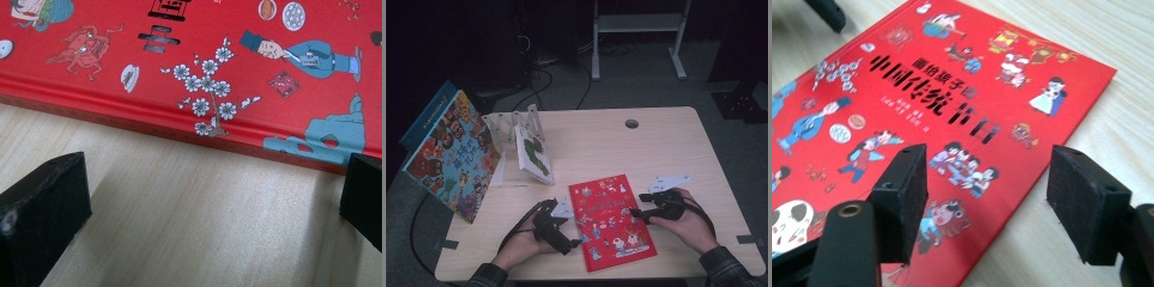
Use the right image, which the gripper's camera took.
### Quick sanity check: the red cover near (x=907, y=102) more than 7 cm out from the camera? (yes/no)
yes

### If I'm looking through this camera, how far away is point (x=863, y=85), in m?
about 0.178 m

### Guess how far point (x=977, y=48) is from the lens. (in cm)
about 18.8 cm

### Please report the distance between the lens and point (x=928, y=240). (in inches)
about 4.9 in

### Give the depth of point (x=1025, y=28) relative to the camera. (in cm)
about 21.1 cm

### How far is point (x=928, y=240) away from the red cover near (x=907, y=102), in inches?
about 3.4 in

